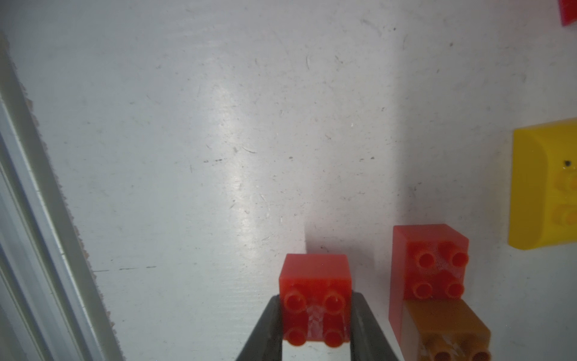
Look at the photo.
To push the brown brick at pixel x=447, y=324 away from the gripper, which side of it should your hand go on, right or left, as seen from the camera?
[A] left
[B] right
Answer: [A] left
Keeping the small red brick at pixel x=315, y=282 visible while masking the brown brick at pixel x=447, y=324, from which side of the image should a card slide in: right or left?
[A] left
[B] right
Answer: [B] right
